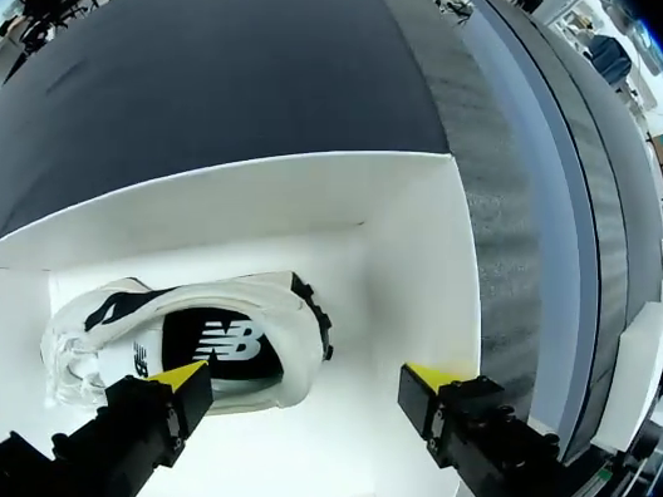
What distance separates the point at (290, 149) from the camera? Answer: 9.1 in.
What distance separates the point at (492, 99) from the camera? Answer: 11.3 in.
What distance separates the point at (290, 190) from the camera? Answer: 4.5 in.
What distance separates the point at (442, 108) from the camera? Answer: 10.4 in.
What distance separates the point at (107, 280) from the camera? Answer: 7.6 in.
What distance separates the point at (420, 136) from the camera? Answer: 10.0 in.
